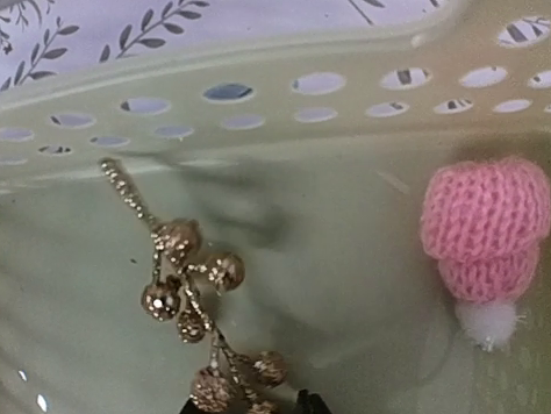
In this image, is the spot at pixel column 257, row 108 over 3.1 cm away from the camera? Reply YES or NO. Answer: YES
I want to know how far the spot at pixel column 22, row 385 is from the camera. Give it in centimeters. Leave out the unit. Answer: 9.9
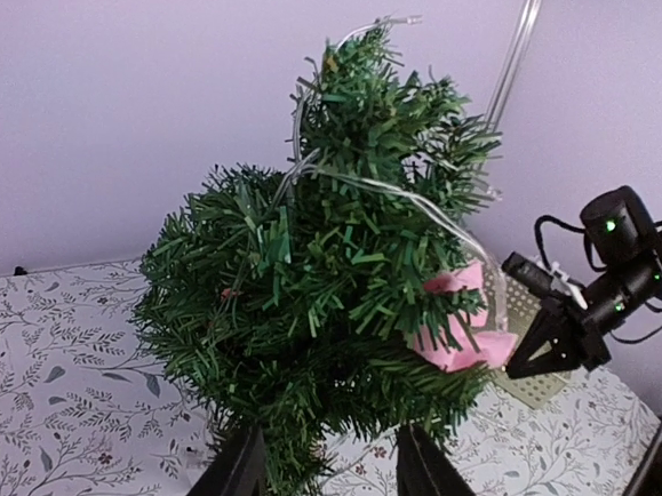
In this image, is the spot at pixel column 641, row 207 over 60 cm away from the camera? Reply YES or NO. Answer: NO
I want to know how far the spot at pixel column 114, row 268 is from the camera. Give it in centimeters. Leave out the unit. Answer: 56.2
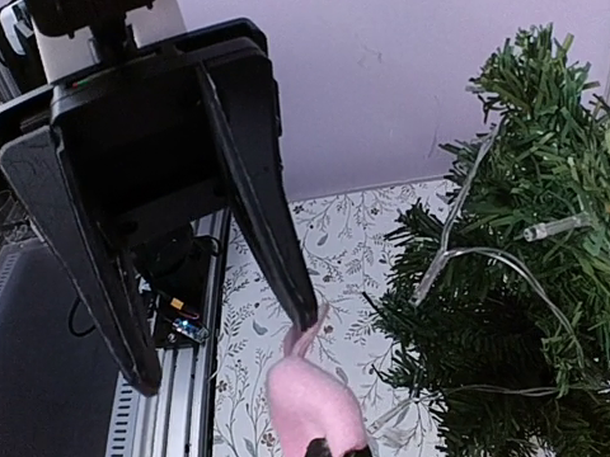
In this image, is the spot at pixel column 388, row 207 over 50 cm away from the camera? Reply YES or NO. Answer: YES
I want to know how far the spot at pixel column 425, row 173 is from the camera. Give it in centimeters. Leave out the unit. Answer: 76.1
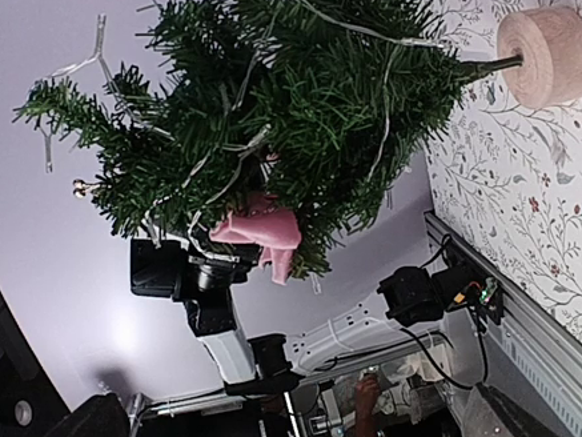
In this image, is the spot at pixel column 276, row 373 over 200 cm away from the camera? Reply YES or NO. Answer: NO
I want to know how far the spot at pixel column 135, row 356 is from the camera. Give it in centimeters. Leave out the unit. Answer: 94.8
